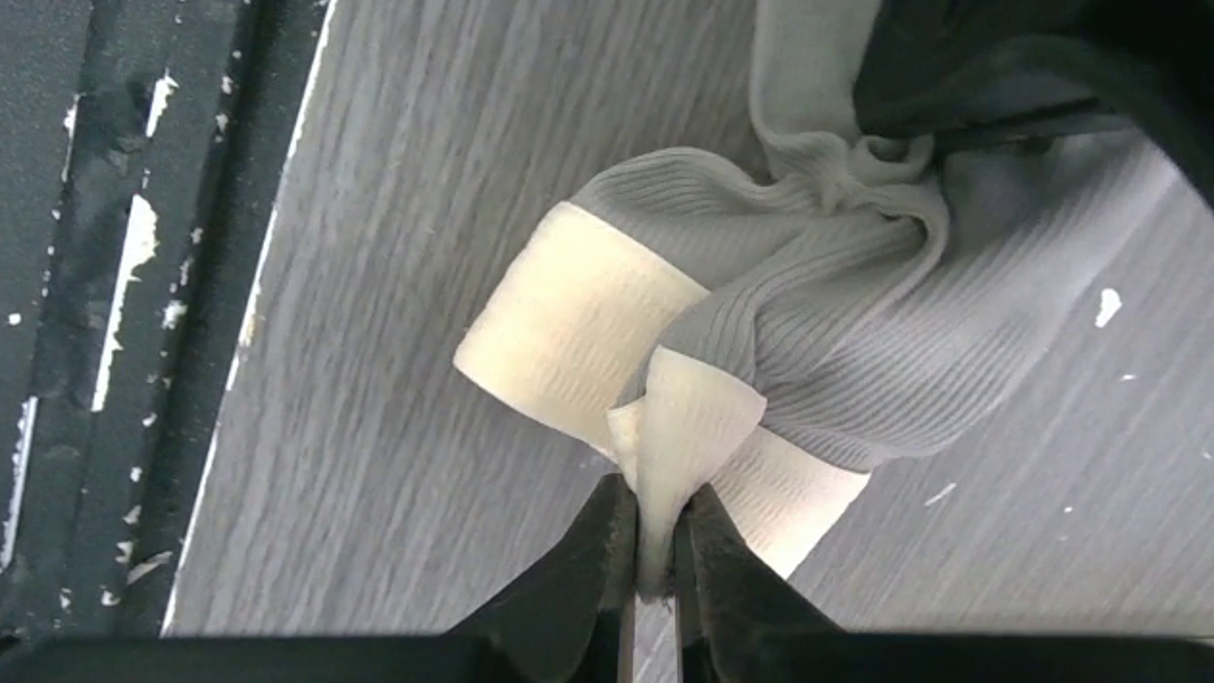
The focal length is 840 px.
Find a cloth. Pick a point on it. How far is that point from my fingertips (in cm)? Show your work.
Where the fingertips would meet: at (652, 490), depth ≈ 14.9 cm
Cloth: at (766, 335), depth ≈ 12.8 cm
Ahead = object depth − fingertip depth = 12.8 − 14.9 = -2.1 cm
Right of the fingertips ≈ 1.8 cm
Down from the fingertips ≈ -2.6 cm
Distance = √(ahead² + right² + down²) = √((-2.1)² + 1.8² + (-2.6)²) = 3.8 cm
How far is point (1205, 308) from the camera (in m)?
0.23
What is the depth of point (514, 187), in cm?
15.2
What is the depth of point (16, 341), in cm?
13.8
